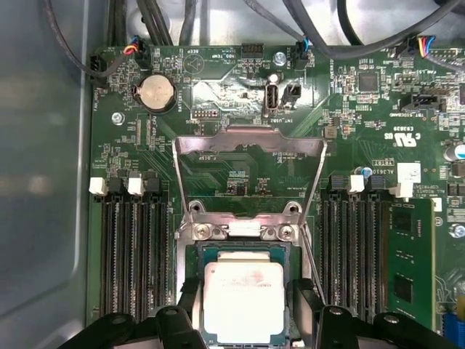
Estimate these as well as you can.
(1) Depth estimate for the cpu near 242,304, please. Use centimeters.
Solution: 15.3 cm
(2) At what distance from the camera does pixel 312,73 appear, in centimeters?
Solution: 16.8 cm
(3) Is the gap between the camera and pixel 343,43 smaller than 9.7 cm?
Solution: no
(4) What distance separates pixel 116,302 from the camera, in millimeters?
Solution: 162 mm
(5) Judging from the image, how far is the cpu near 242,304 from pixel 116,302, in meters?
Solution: 0.072 m
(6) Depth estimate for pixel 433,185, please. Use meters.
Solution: 0.163 m
